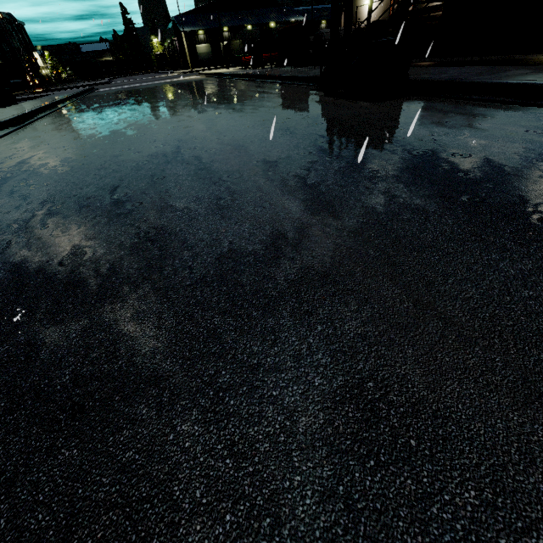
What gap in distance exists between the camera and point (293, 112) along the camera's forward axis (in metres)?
6.66

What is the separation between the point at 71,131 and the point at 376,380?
32.9 feet

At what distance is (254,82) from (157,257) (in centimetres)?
1656

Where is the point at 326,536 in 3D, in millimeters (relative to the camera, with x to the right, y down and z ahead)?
(169, 821, 840)

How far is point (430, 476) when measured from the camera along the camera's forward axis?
93 centimetres

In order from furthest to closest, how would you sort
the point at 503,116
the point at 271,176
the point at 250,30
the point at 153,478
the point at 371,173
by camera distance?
the point at 250,30
the point at 503,116
the point at 271,176
the point at 371,173
the point at 153,478

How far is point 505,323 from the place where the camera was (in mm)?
1373

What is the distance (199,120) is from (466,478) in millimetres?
8066

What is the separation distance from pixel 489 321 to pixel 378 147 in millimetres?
3190

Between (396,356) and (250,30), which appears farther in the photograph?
(250,30)

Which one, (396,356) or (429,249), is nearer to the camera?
(396,356)

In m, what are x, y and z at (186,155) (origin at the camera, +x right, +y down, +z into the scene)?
(-1.41, -1.92, 4.50)

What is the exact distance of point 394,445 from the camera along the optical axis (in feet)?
3.31

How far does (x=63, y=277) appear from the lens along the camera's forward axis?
2.09 meters

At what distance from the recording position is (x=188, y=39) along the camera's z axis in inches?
2072

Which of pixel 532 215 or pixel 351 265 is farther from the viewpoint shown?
pixel 532 215

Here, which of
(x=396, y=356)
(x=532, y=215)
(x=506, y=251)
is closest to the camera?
(x=396, y=356)

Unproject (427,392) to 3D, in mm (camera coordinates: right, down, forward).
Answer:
(659, 511, 1148)

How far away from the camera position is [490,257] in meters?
1.78

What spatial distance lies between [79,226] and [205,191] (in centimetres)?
135

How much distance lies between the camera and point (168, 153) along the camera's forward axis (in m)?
4.75

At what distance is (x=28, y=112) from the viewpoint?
11422 mm

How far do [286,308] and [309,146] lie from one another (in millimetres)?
3422
